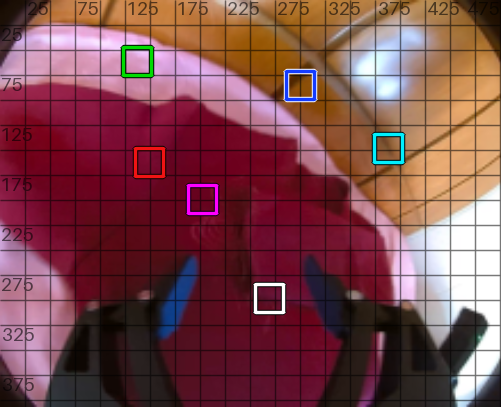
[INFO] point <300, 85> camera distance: 30.6 centimeters
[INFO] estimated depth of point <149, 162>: 13.1 centimeters
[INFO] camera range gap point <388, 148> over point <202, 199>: 26.0 centimeters
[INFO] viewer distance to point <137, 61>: 19.0 centimeters
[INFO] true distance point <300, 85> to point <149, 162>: 31.5 centimeters
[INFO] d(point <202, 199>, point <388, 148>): 51.5 centimeters
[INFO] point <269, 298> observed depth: 14.3 centimeters
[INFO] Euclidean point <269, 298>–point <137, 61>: 35.1 centimeters
